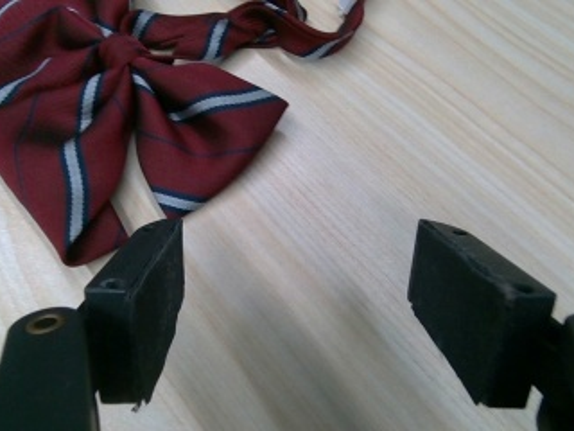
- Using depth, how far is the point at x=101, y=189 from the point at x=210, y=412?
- Around 8.0 cm.
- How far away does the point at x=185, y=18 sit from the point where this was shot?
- Around 15.6 cm.
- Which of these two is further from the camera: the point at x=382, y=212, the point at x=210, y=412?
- The point at x=382, y=212.
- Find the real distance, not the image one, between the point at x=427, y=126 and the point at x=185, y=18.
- Around 10.6 cm.
